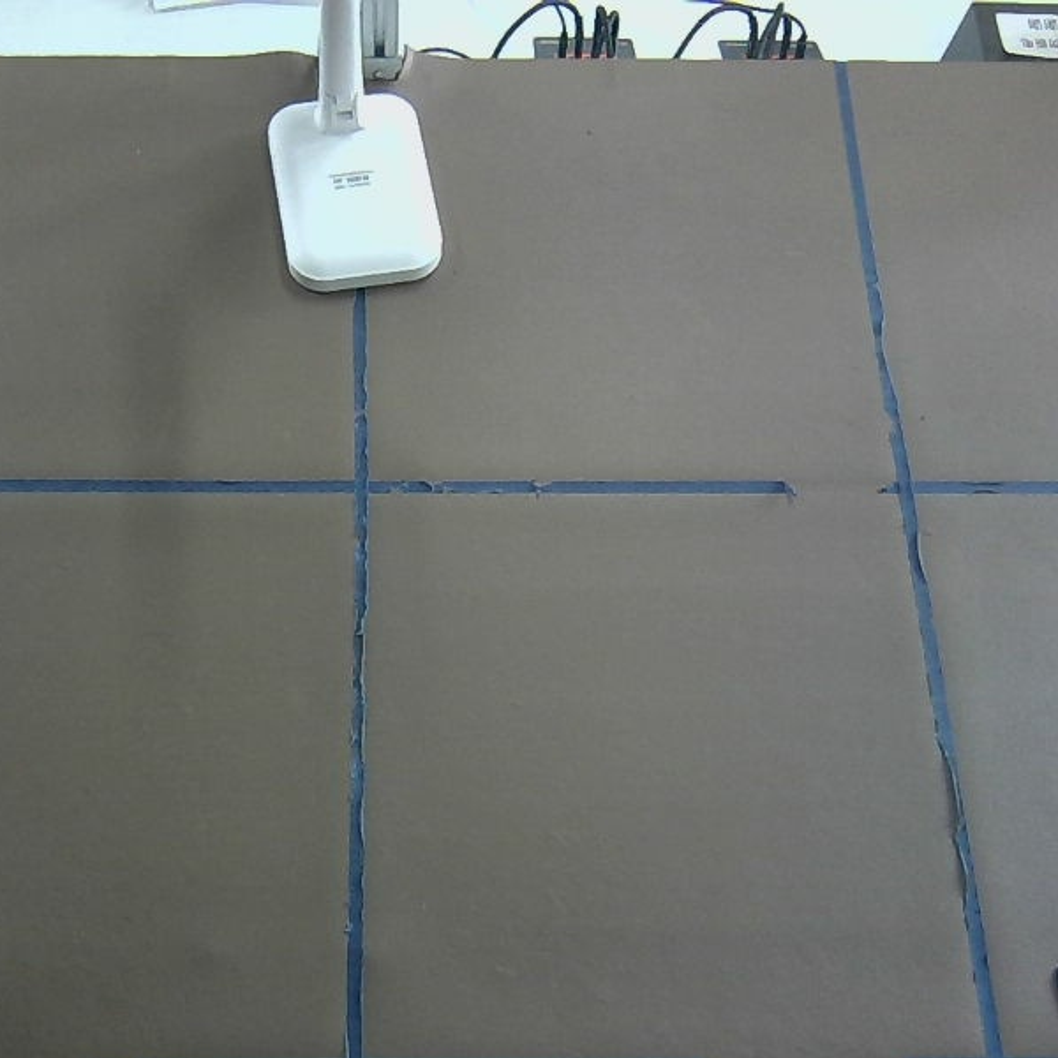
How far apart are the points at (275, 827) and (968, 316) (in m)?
0.666
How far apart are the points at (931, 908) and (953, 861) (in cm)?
3.6
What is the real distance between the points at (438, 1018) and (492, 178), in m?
0.658
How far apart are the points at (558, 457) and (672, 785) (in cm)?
25.7
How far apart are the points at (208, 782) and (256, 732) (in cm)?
4.6
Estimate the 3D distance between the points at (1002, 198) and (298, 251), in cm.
57.2
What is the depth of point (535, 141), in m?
1.018
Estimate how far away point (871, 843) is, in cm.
81.5
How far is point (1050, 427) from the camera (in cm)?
92.6
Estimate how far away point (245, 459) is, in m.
0.903
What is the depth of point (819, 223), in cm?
98.5
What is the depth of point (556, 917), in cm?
79.0
